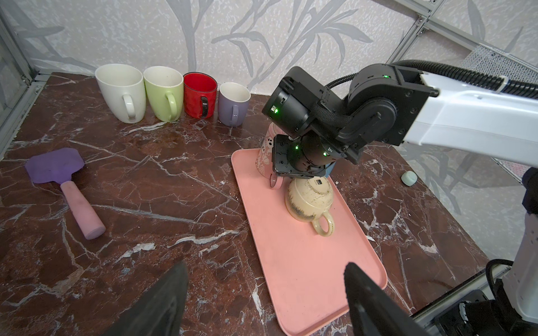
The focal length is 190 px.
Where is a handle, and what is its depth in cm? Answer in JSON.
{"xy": [90, 224], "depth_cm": 29.1}
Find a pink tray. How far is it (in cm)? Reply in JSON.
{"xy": [303, 259], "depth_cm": 38.3}
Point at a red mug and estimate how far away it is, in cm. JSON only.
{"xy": [200, 84], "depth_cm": 53.5}
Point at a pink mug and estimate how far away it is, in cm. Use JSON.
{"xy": [264, 160], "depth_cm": 45.9}
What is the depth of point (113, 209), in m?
0.335
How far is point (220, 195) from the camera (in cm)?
41.6
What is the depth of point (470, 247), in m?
0.565
